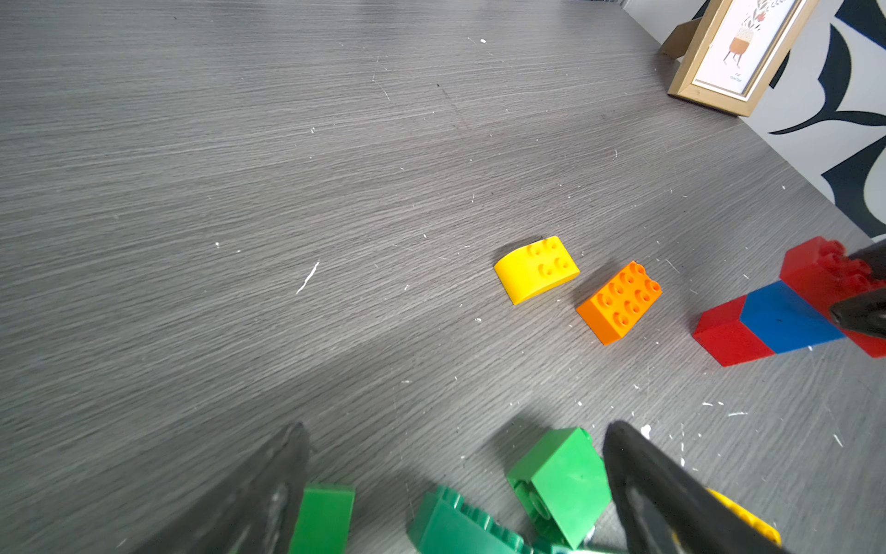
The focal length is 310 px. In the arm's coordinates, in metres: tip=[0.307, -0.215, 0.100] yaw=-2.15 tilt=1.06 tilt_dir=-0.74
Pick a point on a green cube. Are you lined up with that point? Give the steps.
Green cube: at (564, 478)
Going straight down, the gripper lands at: (408, 458)
Gap right in the image ≈ 0.071 m
Gap up in the image ≈ -0.010 m
Image right, in the arm's axes = (cos(yaw), sin(yaw)) = (cos(-2.15), sin(-2.15)) = (-0.547, -0.837)
Image up, in the arm's axes = (-sin(yaw), cos(yaw)) = (0.837, -0.547)
Move = gap right * image right + gap up * image up = 0.071 * (-0.547, -0.837) + (-0.010) * (0.837, -0.547) = (-0.047, -0.054) m
Target = tip + move = (0.307, -0.215) + (-0.047, -0.054) = (0.260, -0.269) m
Length of the move = sqrt((-0.047)^2 + (-0.054)^2) = 0.072 m
Lined up (within 0.02 m)? 0.072 >= 0.02, so no
